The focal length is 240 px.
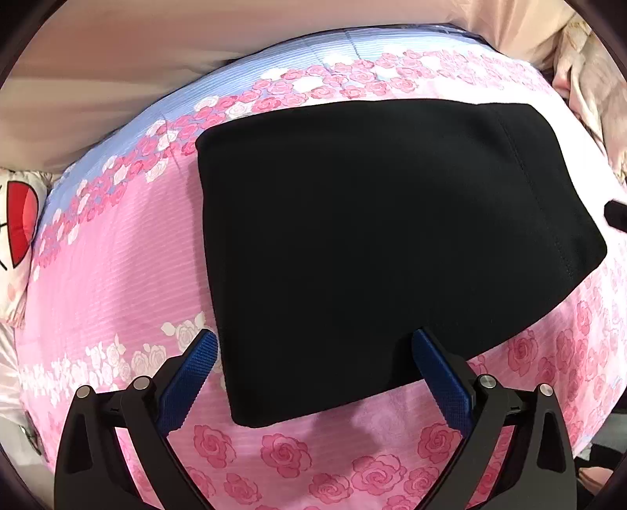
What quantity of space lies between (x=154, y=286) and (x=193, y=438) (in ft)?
0.44

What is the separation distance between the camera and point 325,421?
13.3cm

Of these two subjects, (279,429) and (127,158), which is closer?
(279,429)

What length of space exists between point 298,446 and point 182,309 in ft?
0.44

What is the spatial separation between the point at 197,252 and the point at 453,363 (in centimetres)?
19.0

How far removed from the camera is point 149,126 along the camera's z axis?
26.8 cm

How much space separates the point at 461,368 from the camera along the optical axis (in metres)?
0.07

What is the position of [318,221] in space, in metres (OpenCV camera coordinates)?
(0.002, -0.026, 0.149)

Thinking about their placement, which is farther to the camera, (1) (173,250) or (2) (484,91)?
(2) (484,91)

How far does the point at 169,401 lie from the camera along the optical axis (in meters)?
0.06

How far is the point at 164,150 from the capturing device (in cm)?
23.7

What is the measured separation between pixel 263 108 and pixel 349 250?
206 millimetres

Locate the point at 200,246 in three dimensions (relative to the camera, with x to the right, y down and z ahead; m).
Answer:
(-0.095, -0.014, 0.185)

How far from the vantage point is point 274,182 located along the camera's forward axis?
0.520ft

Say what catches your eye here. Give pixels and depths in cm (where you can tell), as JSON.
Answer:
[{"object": "pink rose-print bedspread", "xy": [117, 274], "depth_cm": 19.0}, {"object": "black pants", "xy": [392, 235], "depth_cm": 14.2}, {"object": "red heart", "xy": [20, 223]}]

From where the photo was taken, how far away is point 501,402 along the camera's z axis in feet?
0.17

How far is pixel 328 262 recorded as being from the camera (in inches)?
5.54
